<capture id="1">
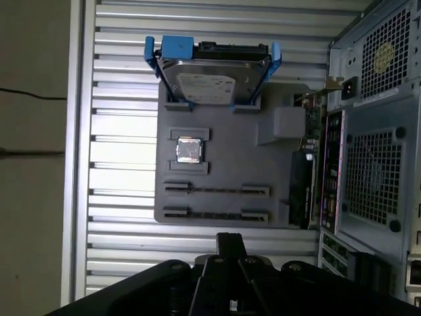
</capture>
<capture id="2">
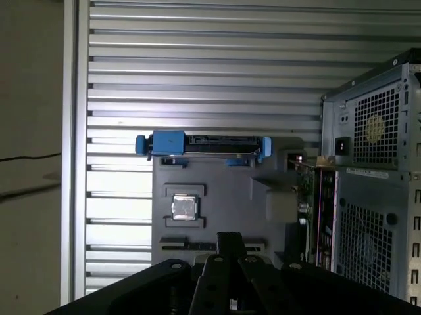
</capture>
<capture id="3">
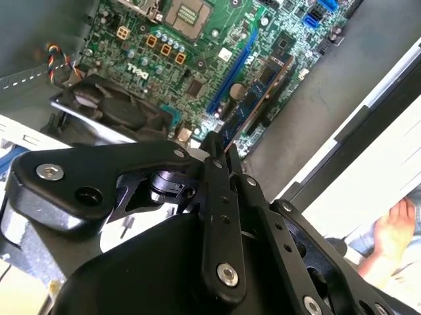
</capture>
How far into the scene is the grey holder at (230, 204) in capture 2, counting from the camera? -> 372 millimeters
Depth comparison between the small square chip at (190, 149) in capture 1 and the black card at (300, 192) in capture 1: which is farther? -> the small square chip
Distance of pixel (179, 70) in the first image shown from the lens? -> 241 millimeters
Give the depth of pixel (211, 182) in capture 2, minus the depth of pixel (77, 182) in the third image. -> 299 millimeters
